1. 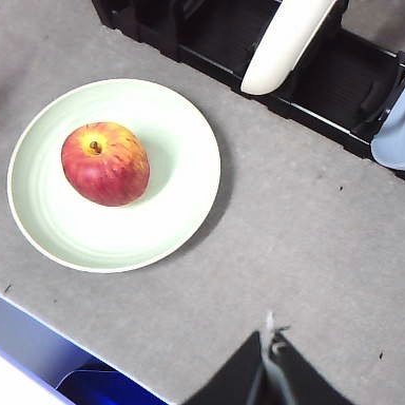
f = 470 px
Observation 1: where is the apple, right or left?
left

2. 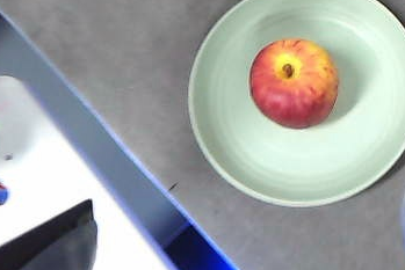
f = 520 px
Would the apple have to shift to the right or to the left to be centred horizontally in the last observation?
left

